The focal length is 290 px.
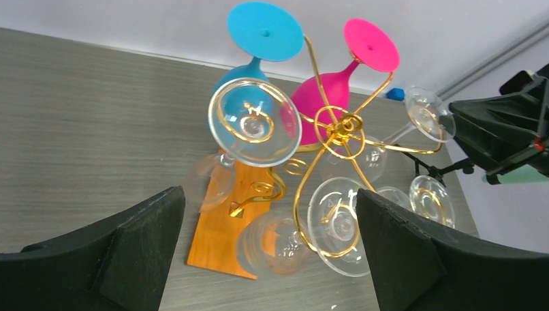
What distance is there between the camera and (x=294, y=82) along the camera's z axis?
0.743 metres

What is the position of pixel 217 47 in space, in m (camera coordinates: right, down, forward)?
(-0.122, -0.231, 0.631)

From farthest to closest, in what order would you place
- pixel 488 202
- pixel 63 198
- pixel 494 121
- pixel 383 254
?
1. pixel 488 202
2. pixel 63 198
3. pixel 494 121
4. pixel 383 254

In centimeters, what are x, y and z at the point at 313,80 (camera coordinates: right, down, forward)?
(5.4, -10.3, 40.3)

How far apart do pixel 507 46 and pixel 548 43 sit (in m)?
0.080

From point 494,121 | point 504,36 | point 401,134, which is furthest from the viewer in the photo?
point 504,36

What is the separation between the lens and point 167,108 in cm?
56.6

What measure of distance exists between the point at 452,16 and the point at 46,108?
0.820 meters

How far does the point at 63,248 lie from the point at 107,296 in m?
0.020

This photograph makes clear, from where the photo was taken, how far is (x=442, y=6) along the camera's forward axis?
0.620 meters

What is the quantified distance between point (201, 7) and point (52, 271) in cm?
56.8

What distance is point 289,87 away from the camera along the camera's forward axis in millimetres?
730

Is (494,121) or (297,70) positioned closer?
(494,121)

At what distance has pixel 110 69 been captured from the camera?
0.551m

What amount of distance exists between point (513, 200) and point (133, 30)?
977 millimetres

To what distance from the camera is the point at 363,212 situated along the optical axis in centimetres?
13.7

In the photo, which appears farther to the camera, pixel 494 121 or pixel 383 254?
pixel 494 121

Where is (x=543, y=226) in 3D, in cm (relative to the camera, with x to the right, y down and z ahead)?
(64.9, 17.2, 70.2)

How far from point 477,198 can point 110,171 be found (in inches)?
36.15

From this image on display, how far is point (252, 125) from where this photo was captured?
220mm

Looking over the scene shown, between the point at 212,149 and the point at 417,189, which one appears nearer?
the point at 417,189

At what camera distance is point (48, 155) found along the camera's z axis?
1.475 feet

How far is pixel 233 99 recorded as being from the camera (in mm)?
216
